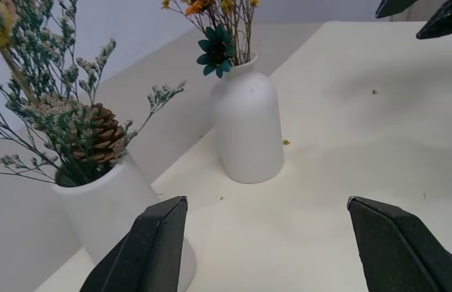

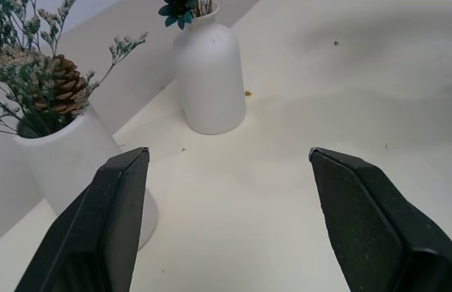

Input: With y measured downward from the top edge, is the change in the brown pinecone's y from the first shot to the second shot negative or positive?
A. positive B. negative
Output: B.
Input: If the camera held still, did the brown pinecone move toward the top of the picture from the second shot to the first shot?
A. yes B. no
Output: B.
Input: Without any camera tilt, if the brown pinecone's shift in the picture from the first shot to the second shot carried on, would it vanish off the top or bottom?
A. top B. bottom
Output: A.
